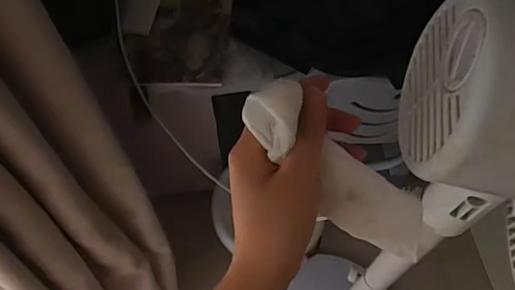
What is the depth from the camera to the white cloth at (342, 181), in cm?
27.7
